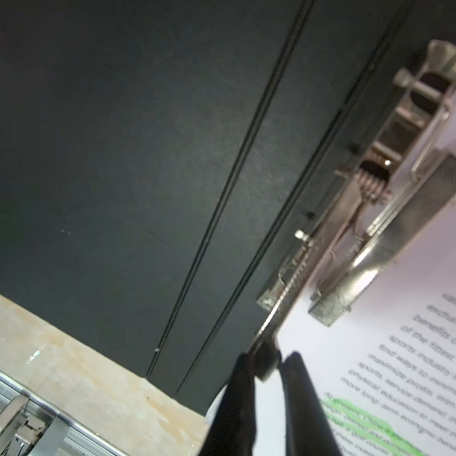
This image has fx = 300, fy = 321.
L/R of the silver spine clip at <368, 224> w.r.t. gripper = right
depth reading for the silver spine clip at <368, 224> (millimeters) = 89
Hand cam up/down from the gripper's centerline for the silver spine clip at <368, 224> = up
